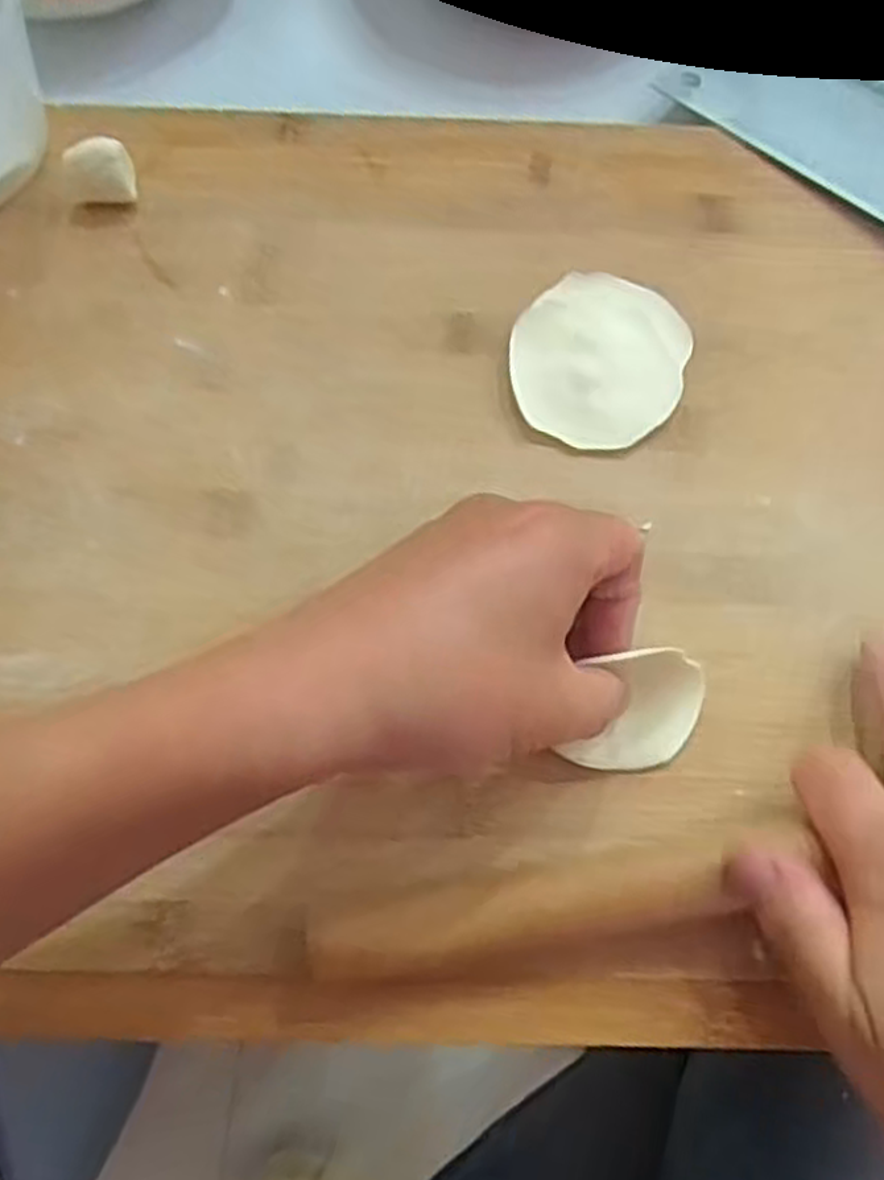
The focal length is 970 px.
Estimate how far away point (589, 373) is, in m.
0.402
